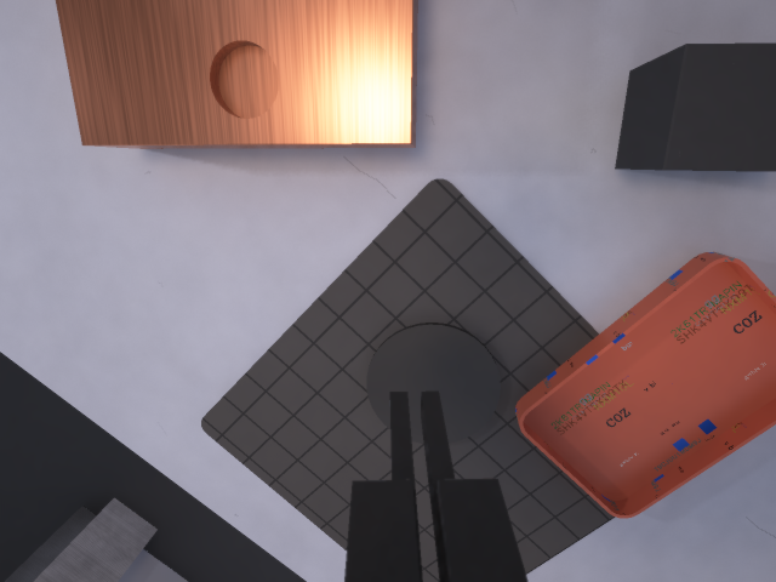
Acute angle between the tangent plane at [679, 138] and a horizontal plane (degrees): 0°
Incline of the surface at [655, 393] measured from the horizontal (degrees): 0°
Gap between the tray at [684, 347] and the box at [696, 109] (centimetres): 5 centimetres
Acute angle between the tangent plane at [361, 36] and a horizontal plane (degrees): 0°
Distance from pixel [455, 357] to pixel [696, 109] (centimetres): 18 centimetres
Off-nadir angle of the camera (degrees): 17°
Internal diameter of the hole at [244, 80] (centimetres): 3 centimetres
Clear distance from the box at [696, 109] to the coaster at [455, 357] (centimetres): 13 centimetres
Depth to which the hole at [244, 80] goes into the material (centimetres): 1 centimetre
